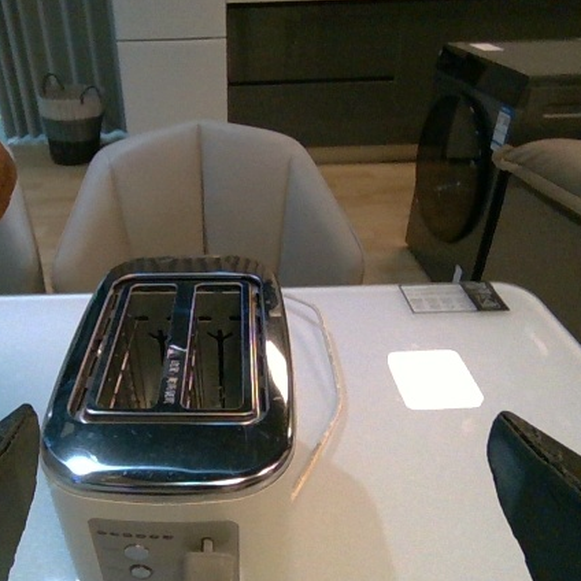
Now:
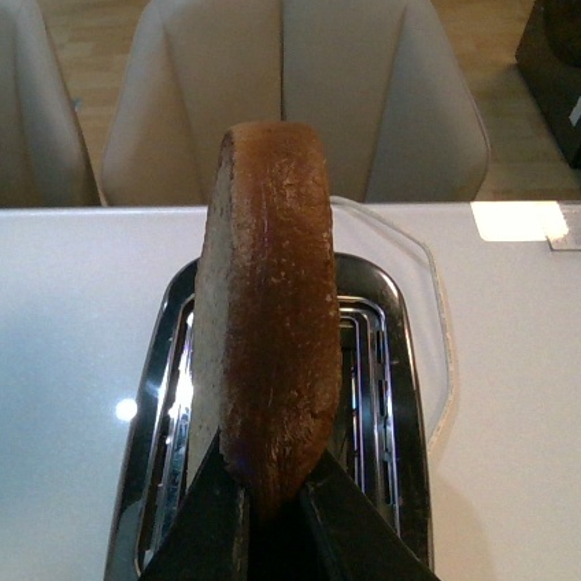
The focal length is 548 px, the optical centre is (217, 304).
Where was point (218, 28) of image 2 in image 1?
[151, 168]
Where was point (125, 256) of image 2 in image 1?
[68, 326]
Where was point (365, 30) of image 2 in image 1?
[262, 172]
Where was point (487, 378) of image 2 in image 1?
[368, 396]
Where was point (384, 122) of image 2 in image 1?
[283, 239]
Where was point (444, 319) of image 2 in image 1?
[332, 357]
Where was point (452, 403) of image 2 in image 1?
[342, 413]
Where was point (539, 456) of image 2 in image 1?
[413, 446]
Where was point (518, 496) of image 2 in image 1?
[398, 474]
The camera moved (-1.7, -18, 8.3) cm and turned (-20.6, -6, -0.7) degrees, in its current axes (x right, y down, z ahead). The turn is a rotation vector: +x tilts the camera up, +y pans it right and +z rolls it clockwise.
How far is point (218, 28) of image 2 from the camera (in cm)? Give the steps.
Match in image 1: (151, 168)
Lens distortion: small
With the camera's turn undone = (151, 168) rotated by (20.6, 6, 0.7) degrees = (206, -72)
Disparity in y = -72 - 28 = -100 px
Pixels from centre = -72 - 304 = -376 px
Depth = (focal length × move down - pixels from centre × move ahead) / disparity = (548 × (-18) - (-376) × 8.3) / (-100) = (-9864 - (-3120.8)) / (-100) = -6743.2 / (-100) = 67.4 cm
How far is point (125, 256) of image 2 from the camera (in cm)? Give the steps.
Match in image 1: (68, 326)
Lens distortion: small
With the camera's turn undone = (68, 326) rotated by (20.6, 6, 0.7) degrees = (124, 123)
Disparity in y = 123 - 256 = -133 px
Pixels from centre = 123 - 304 = -181 px
Depth = (focal length × move down - pixels from centre × move ahead) / disparity = (548 × (-18) - (-181) × 8.3) / (-133) = (-9864 - (-1502.3)) / (-133) = -8361.7 / (-133) = 62.9 cm
